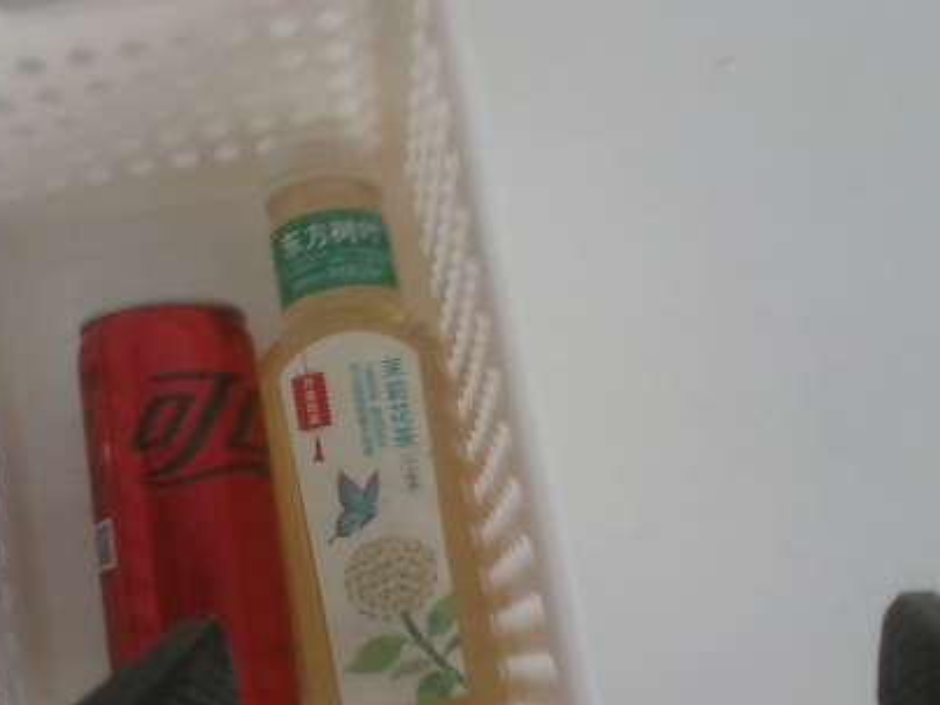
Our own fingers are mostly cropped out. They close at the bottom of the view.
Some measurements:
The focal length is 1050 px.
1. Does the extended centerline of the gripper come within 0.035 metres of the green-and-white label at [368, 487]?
nope
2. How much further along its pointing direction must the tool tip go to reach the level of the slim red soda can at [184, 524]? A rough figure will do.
18 centimetres
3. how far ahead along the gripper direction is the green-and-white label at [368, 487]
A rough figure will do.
18 centimetres
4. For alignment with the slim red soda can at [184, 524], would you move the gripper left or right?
left
